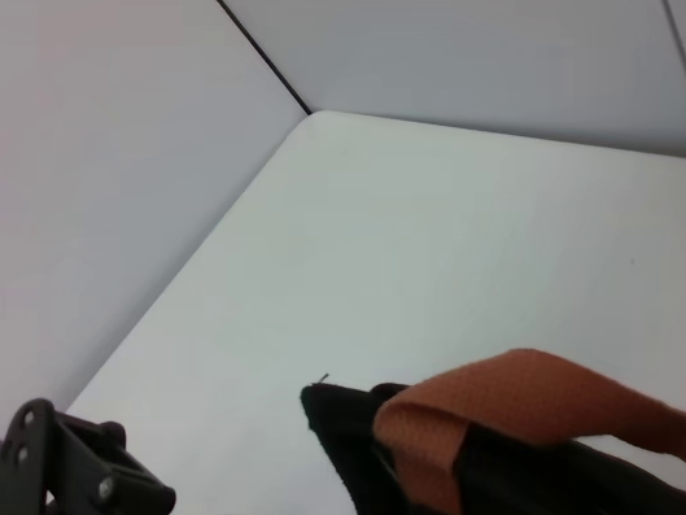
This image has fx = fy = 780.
<question>How far away from the viewer does the point at 677,138 sit? Round it.</question>
<answer>about 49 cm</answer>
<question>distance camera the point at 607,251
Round it.</question>
<answer>about 47 cm</answer>
<question>If I drew a straight line from the point at 302,433 to the point at 579,117, how long would it be? Round it.</question>
<answer>about 28 cm</answer>
<question>Distance of the point at 579,117 from the lens? Round it.</question>
<answer>about 53 cm</answer>
<question>Looking at this photo, what's the depth of the point at 302,433? Round it.</question>
<answer>about 52 cm</answer>
<question>Who's farther from the camera here, the point at 598,222 or the point at 410,153?</question>
<answer>the point at 410,153</answer>
